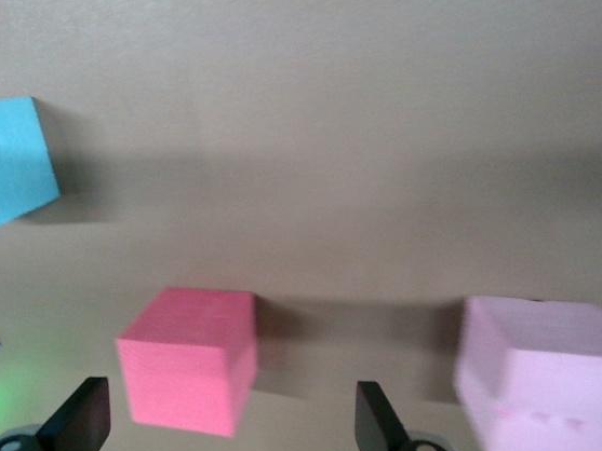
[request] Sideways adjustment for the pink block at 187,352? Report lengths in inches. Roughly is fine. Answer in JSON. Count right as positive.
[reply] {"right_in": -1}
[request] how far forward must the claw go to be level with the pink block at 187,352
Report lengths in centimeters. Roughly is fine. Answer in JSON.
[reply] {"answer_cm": 4}
